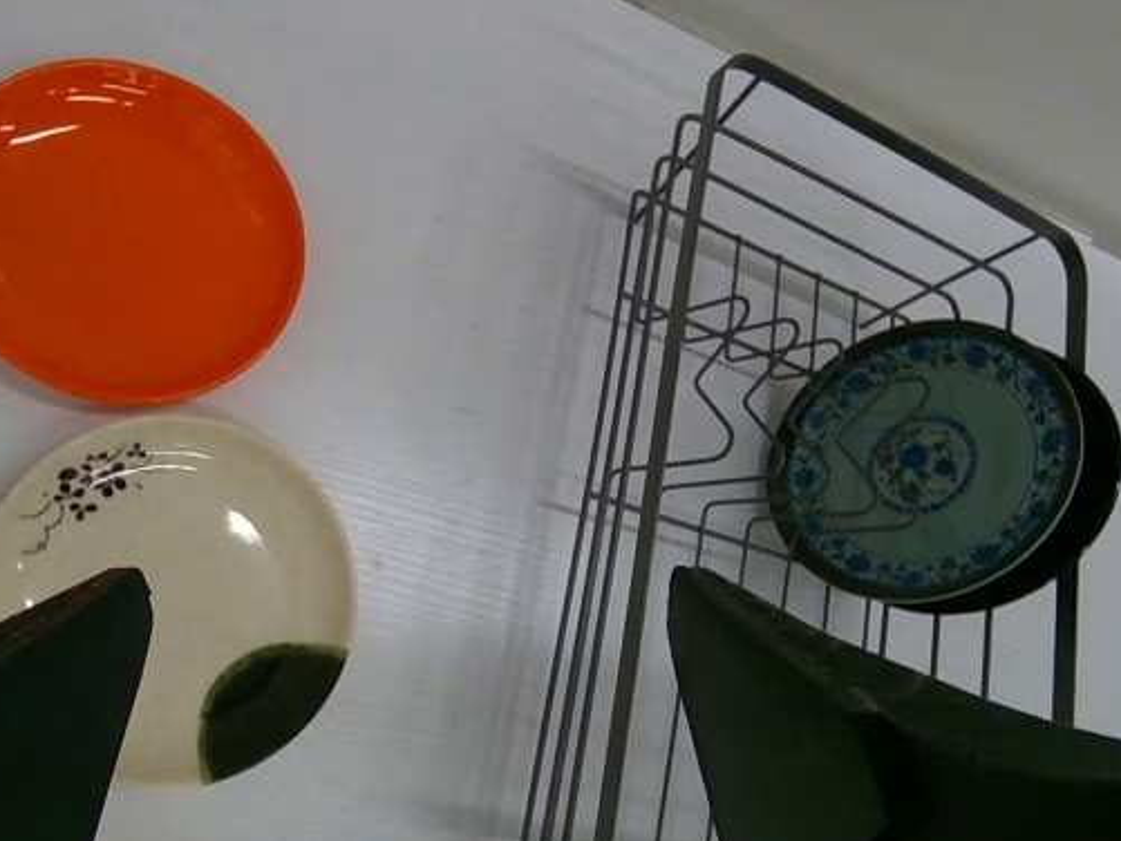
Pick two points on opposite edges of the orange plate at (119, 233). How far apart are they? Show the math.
True span ≈ 14.7 cm
Edges: (115, 61), (115, 401)
Span in the image = 401 - 61 = 340 px
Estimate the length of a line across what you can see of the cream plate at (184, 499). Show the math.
True span ≈ 11.2 cm
Edges: (53, 452), (235, 658)
Span in the image = sqrt((235 - 53)^2 + (658 - 452)^2) = 275 px
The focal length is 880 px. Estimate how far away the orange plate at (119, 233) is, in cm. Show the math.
Distance from the camera = focal length * true span / span in the image = 880 * 14.7 / 340 = 38.0 cm
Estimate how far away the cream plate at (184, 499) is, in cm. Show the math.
Distance from the camera = focal length * true span / span in the image = 880 * 11.2 / 275 = 35.8 cm
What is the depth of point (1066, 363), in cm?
41.7
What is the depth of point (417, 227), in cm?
43.6
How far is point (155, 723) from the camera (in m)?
0.355
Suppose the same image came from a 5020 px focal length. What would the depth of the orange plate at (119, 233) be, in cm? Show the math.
Distance from the camera = focal length * true span / span in the image = 5020 * 14.7 / 340 = 217.0 cm
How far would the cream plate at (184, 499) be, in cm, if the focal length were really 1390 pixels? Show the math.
Distance from the camera = focal length * true span / span in the image = 1390 * 11.2 / 275 = 56.6 cm
